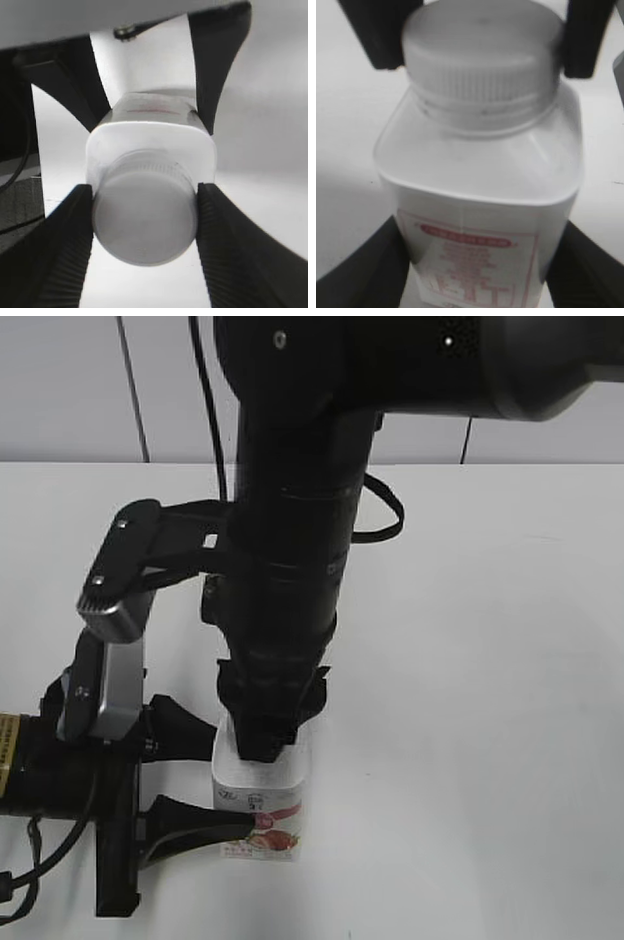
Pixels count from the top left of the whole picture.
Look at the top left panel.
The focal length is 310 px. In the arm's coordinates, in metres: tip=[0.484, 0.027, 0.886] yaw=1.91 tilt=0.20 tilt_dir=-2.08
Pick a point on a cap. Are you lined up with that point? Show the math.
Cap: pixel (144, 219)
Going straight down, the gripper lands at: (146, 208)
Error right in the image ≈ 0.001 m
Error up in the image ≈ 0.002 m
Image right, in the arm's axes = (cos(yaw), sin(yaw)) = (cos(1.91), sin(1.91)) = (-0.333, 0.943)
Image up, in the arm's axes = (-sin(yaw), cos(yaw)) = (-0.943, -0.333)
Move = error right × image right + error up × image up = 0.001 × (-0.333, 0.943) + 0.002 × (-0.943, -0.333) = (-0.002, 0.000) m
New position = tip + move = (0.484, 0.027) + (-0.002, 0.000) = (0.482, 0.027) m
Length of the move = √((-0.002)² + 0.000²) = 0.002 m
Lined up (within 0.02 m)? 0.002 < 0.02, so yes
